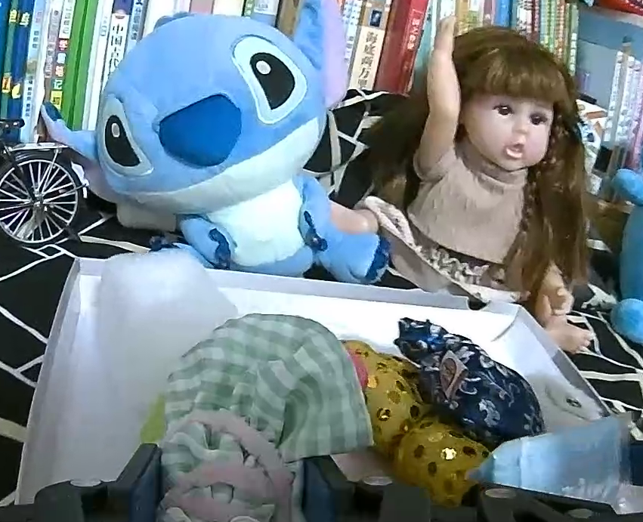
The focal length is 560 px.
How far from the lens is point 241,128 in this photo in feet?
1.023

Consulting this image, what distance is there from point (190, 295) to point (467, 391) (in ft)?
0.423

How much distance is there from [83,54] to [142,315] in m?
0.251

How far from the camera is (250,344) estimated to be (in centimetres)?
15.4

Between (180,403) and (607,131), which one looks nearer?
(180,403)

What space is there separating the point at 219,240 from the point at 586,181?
0.302m

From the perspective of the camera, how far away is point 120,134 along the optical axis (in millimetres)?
314

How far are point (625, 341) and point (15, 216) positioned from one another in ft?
1.749

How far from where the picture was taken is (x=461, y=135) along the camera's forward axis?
16.72 inches

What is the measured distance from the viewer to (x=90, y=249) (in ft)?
1.246

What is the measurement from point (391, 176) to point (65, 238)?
26.6 cm

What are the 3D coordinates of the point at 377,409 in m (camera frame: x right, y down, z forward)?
(0.024, 0.061, 0.232)

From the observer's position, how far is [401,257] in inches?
17.93

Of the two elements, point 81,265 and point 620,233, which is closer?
point 81,265

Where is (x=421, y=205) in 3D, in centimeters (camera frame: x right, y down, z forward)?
(8.1, -4.6, 44.9)

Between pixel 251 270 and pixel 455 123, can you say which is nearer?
pixel 251 270

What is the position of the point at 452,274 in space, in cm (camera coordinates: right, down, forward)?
(10.5, 0.9, 44.3)

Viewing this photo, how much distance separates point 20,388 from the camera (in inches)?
9.35

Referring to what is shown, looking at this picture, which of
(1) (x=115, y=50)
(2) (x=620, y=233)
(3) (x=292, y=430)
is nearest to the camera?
(3) (x=292, y=430)

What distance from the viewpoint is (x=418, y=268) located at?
1.456 feet

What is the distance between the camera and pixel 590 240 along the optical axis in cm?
54.8

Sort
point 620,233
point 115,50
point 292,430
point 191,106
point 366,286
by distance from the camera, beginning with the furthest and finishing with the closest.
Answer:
point 620,233 > point 115,50 > point 366,286 > point 191,106 > point 292,430

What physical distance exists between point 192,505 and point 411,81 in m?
0.417
